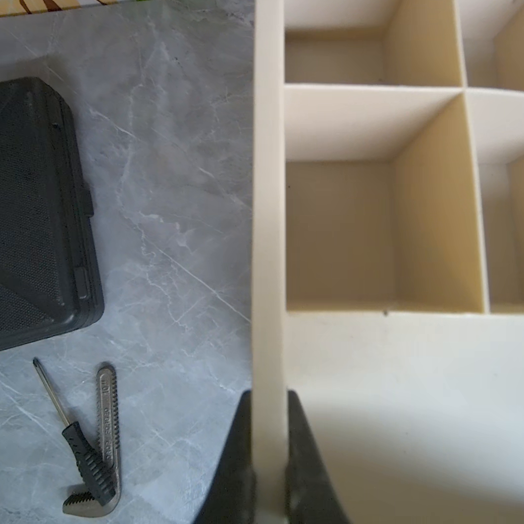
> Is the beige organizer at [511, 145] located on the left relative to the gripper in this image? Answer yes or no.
No
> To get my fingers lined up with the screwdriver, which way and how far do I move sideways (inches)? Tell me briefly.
6.2 inches to the left or so.
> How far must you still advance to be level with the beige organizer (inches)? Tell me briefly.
3.1 inches ahead.
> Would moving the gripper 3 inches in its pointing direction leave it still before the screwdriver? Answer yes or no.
Yes
